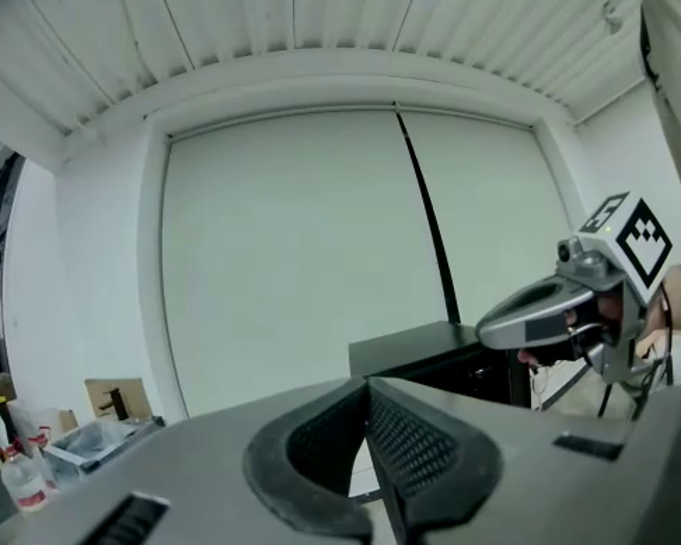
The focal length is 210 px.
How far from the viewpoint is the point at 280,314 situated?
1182 millimetres

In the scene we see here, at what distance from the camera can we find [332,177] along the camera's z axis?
1.33m

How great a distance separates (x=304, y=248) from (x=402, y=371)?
37.71 inches

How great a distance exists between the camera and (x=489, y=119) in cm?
157.4

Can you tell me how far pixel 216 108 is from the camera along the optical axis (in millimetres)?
1191

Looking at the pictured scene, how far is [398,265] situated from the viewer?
129.7cm

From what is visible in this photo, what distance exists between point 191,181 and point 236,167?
32.8 centimetres

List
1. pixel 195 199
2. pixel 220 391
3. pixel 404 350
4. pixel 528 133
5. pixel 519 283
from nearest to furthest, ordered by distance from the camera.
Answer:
pixel 404 350
pixel 220 391
pixel 195 199
pixel 519 283
pixel 528 133

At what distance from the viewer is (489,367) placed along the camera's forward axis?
1.494 ft

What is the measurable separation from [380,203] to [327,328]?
85.5 centimetres

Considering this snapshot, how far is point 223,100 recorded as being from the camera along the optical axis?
3.781 feet

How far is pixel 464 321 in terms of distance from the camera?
129.3 cm

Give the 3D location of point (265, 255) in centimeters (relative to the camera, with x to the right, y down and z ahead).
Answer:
(-43.8, -9.8, 122.0)

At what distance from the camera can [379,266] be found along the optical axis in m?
1.28

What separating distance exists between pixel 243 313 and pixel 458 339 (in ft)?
3.59

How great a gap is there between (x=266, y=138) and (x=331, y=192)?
634 mm

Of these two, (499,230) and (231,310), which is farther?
(499,230)

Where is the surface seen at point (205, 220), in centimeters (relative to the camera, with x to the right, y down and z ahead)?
(-84.8, -32.0, 121.6)

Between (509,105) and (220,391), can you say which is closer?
(220,391)

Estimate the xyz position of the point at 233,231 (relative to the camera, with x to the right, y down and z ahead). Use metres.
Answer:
(-0.649, -0.243, 1.222)

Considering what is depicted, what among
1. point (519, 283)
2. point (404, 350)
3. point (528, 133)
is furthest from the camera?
point (528, 133)

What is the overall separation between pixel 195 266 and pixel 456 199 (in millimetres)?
1820

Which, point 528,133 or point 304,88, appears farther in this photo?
point 528,133
